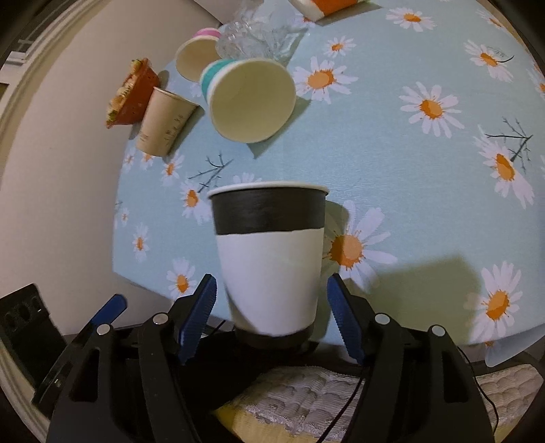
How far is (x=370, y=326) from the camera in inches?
2.72

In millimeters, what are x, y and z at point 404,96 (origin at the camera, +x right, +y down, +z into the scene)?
(107, -103, 116)

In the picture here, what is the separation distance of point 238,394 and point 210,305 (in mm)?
352

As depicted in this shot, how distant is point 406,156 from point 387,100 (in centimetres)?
5.2

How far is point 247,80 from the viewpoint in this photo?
0.123 meters

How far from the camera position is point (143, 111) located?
342mm

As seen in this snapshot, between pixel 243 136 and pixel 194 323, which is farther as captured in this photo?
pixel 243 136

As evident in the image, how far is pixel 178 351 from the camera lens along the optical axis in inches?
2.40

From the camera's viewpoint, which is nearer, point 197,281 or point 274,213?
point 274,213

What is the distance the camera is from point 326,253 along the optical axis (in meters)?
0.144

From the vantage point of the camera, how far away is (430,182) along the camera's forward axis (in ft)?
0.355

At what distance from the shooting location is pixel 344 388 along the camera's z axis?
0.302 m

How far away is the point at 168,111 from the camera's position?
209mm

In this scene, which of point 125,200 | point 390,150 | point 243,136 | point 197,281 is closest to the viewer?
point 390,150

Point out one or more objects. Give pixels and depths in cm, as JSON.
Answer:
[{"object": "black-and-white cup", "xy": [268, 258], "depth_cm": 9.6}]

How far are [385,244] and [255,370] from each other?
401mm

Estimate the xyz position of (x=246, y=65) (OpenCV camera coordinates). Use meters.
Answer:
(-0.016, -0.113, 0.114)

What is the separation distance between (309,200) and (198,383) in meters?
0.343
